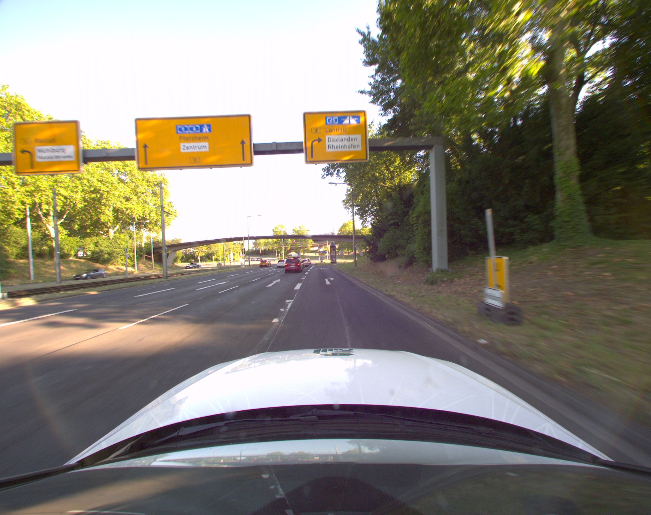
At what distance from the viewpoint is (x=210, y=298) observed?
33.5 feet

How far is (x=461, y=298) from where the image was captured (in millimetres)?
6837

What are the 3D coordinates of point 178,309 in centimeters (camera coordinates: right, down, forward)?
(-503, 175, 808)

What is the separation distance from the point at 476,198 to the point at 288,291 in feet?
33.0

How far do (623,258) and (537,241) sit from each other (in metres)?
3.74

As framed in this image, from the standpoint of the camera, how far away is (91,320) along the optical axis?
23.0 feet

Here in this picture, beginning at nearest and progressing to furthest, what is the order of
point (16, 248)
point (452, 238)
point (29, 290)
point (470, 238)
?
point (470, 238) → point (452, 238) → point (29, 290) → point (16, 248)

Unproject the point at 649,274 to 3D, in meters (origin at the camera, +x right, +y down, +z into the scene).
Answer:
(6.25, 0.36, 4.76)

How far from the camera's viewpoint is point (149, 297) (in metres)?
11.1

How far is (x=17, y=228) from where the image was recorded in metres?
36.7

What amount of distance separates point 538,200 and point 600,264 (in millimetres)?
5601

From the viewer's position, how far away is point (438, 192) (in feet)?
32.1

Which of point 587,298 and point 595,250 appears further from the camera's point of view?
point 595,250

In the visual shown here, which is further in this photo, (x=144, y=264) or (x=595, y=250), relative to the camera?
(x=144, y=264)

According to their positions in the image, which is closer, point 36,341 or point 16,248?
point 36,341

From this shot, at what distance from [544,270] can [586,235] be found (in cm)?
339

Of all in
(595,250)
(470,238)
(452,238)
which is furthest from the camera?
(452,238)

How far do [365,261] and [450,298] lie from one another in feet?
76.2

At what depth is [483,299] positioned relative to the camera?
496cm

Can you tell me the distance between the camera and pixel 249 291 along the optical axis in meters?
12.1

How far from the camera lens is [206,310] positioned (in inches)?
306

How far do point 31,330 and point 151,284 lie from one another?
1291cm

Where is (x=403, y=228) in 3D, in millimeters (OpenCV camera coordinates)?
(6225, -2251, 20614)
